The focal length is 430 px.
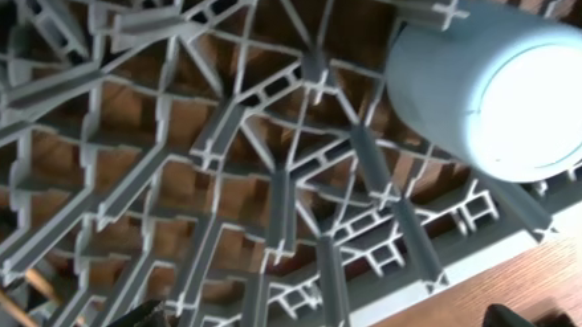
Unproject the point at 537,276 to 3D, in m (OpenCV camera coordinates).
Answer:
(0.181, 0.083, 0.303)

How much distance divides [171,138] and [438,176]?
168 mm

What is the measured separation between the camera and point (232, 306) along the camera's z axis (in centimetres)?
30.7

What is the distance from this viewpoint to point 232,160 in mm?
262

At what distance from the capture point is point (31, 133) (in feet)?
0.854

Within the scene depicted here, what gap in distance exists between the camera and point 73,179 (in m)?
0.279

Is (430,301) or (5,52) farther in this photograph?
(430,301)

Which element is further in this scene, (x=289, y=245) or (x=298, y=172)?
(x=298, y=172)

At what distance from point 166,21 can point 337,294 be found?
0.527ft

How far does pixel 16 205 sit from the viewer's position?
0.265m

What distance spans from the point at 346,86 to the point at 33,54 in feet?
0.550

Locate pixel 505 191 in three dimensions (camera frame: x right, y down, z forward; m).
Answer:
(0.110, 0.014, 0.212)

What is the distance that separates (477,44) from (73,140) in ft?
0.694

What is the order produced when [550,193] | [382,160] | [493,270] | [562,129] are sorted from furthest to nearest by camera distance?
[493,270], [550,193], [382,160], [562,129]

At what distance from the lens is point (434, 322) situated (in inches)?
12.56

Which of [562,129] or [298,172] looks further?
[298,172]

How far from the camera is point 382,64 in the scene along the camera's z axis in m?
0.236

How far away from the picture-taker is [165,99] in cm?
23.8

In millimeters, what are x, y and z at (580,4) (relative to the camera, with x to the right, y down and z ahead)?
(163, -90, 231)

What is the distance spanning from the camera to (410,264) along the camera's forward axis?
28.1cm

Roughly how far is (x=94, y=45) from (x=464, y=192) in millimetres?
228

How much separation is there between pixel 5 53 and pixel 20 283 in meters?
0.155

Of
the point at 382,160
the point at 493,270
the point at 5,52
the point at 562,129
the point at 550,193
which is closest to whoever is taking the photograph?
the point at 562,129
